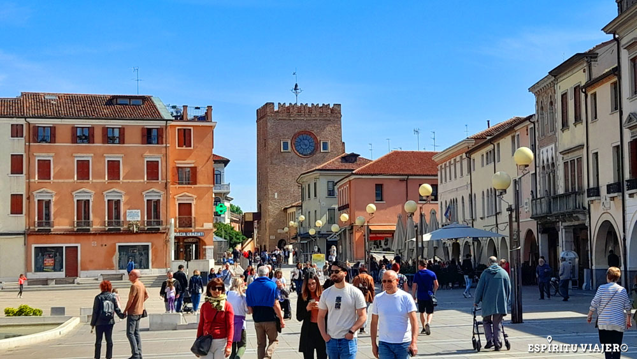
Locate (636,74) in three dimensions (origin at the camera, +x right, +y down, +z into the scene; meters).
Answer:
(11.66, -3.84, 32.41)

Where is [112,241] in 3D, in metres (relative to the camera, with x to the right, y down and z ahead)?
(-14.40, 4.32, 61.66)

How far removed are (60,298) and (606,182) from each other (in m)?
26.5

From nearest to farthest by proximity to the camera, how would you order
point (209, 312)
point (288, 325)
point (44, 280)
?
point (209, 312) → point (288, 325) → point (44, 280)

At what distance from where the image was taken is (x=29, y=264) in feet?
197

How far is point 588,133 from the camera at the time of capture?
36750mm

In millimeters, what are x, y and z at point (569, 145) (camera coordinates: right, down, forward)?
(11100, -1519, 38969)

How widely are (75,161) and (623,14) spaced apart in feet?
134

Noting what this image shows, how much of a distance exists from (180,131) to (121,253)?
32.3 feet

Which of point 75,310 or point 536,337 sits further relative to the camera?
point 75,310

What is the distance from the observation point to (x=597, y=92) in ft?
117

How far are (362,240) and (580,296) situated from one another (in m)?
46.6

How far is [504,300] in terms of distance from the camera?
16016mm

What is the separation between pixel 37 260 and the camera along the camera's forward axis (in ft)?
198

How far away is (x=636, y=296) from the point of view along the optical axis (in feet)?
55.0

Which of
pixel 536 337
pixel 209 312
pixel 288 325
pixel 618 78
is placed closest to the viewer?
pixel 209 312

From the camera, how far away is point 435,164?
260ft

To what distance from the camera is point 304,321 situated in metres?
12.9

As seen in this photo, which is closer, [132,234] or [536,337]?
[536,337]

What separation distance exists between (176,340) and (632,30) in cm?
2097

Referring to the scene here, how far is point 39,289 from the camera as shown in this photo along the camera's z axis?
52.8 metres

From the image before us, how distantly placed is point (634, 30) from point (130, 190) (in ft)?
130

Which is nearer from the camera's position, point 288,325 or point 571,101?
point 288,325
